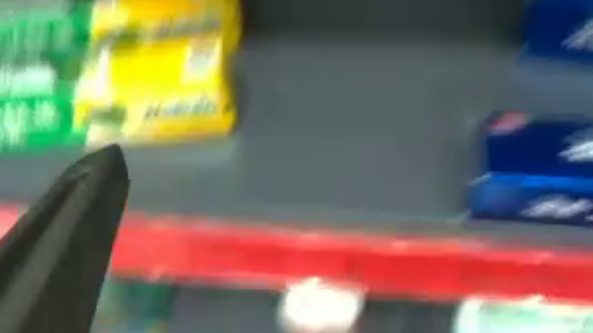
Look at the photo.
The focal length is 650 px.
Question: farther from camera: pixel [255, 22] or pixel [320, 178]?
Answer: pixel [255, 22]

Question: farther from camera: the green-yellow boxes @ [77, 79] or pixel [335, 14]?
Answer: pixel [335, 14]

Question: What's the range from the camera to pixel [209, 134]?
Answer: 40.2 cm

Question: the depth at pixel [229, 125]?
Answer: 39.6 cm

